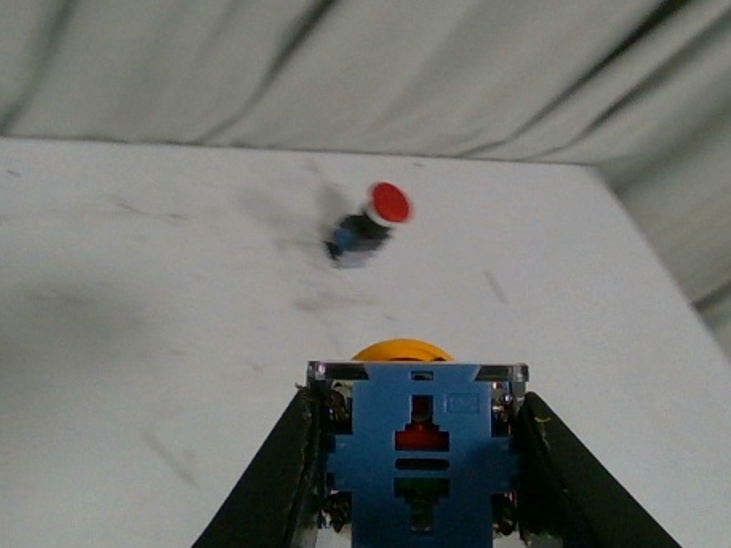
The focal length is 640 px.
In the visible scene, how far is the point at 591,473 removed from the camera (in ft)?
0.262

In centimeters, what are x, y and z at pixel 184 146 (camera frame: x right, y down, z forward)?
(-14.4, -10.2, 50.1)

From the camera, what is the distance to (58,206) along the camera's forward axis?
40.9 cm

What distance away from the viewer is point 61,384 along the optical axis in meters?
0.351

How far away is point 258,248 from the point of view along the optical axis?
19.26 inches

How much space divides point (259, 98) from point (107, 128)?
108 mm

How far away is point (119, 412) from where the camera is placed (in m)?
0.362

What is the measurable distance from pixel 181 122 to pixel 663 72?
52.4cm

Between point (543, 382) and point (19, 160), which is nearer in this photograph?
point (19, 160)

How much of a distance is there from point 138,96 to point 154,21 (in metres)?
0.078

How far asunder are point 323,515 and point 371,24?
38.9cm

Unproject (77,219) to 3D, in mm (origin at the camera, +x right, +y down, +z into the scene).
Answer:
(-189, -36, 412)

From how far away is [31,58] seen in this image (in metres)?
0.351

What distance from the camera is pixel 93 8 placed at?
1.042 ft

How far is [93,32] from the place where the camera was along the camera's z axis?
333 mm

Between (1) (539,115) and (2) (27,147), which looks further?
(1) (539,115)

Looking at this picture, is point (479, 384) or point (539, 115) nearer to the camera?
point (479, 384)

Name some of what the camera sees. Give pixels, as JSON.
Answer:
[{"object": "yellow button", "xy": [403, 350]}]
